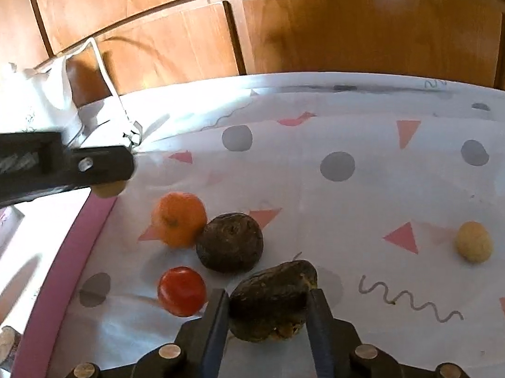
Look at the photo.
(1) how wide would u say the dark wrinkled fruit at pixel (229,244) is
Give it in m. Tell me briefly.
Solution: The dark wrinkled fruit at pixel (229,244) measures 0.043 metres across.
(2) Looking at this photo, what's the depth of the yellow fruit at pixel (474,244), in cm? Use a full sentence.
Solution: In this image, the depth of the yellow fruit at pixel (474,244) is roughly 15.3 centimetres.
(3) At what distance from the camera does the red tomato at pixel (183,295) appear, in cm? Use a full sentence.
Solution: The range from the camera to the red tomato at pixel (183,295) is 15.5 centimetres.
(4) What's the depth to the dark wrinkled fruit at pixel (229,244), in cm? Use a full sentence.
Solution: From the lens, the dark wrinkled fruit at pixel (229,244) is about 17.5 centimetres away.
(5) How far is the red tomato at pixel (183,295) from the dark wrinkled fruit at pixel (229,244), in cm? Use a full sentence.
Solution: The dark wrinkled fruit at pixel (229,244) lies at a distance from the red tomato at pixel (183,295) of about 4.2 centimetres.
